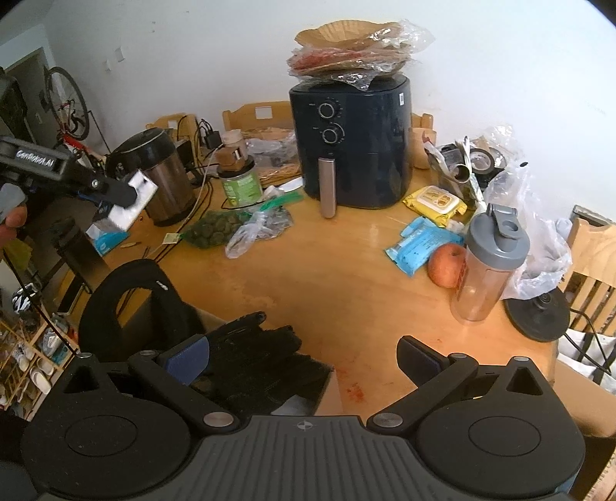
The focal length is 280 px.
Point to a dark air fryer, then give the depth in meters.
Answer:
(354, 142), 0.533 meters

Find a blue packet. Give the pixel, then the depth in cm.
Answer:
(419, 242), 52.1 cm

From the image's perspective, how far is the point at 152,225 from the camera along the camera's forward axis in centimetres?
78.7

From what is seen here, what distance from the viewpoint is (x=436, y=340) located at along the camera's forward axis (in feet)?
1.36

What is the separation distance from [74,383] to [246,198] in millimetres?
689

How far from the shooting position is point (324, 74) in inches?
17.34

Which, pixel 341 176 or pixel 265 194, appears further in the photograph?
pixel 265 194

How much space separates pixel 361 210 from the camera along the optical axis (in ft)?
2.17

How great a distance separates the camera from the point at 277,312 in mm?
507

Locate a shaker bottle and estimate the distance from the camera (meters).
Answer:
(488,261), 0.306 meters

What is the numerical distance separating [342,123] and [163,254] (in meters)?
0.53

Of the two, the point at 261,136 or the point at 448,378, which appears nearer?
the point at 448,378

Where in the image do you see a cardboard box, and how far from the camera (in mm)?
(330, 389), 244 mm

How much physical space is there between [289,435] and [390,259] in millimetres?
524

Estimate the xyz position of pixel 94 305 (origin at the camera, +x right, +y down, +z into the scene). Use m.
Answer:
(-0.192, 0.035, 0.213)

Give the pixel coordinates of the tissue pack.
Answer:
(142,200)

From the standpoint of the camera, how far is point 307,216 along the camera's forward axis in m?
0.68

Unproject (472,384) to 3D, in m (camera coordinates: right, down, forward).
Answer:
(0.055, 0.038, 0.077)

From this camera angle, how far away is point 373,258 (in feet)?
1.82

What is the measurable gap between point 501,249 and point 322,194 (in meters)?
0.39

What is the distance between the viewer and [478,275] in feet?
1.12

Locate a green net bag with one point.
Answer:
(211,228)

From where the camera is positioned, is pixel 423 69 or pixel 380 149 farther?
pixel 423 69
